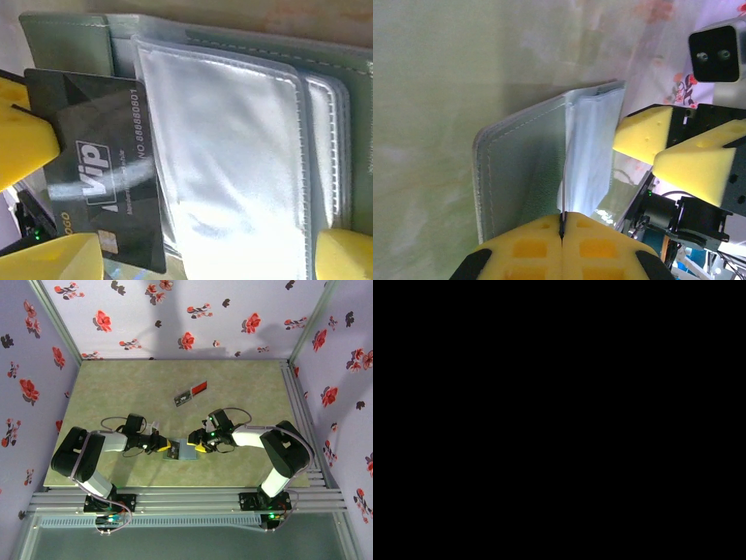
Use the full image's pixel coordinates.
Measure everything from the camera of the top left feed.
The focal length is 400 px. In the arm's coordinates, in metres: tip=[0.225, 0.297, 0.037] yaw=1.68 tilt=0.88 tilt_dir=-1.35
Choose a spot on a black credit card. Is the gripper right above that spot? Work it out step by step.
Black credit card: at (100, 165)
Spot straight below the gripper: (266, 209)
Gap right in the picture ≈ -0.072 m
Gap up in the picture ≈ -0.022 m (as if seen from straight overhead; perspective puts the point's pixel above the landing spot)
Picture right, in the arm's axes = (cos(yaw), sin(yaw)) = (cos(1.68), sin(1.68)) = (-0.109, 0.994)
Picture up, in the arm's axes = (-sin(yaw), cos(yaw)) = (-0.994, -0.109)
Move = gap right * picture right + gap up * picture up = -0.072 * (-0.109, 0.994) + (-0.022) * (-0.994, -0.109) = (0.030, -0.069) m
New position = tip + move = (0.225, 0.297) + (0.030, -0.069) = (0.255, 0.228) m
Distance to move = sqrt(0.030^2 + (-0.069)^2) = 0.075 m
Lined up (within 0.02 m)? 0.075 >= 0.02, so no
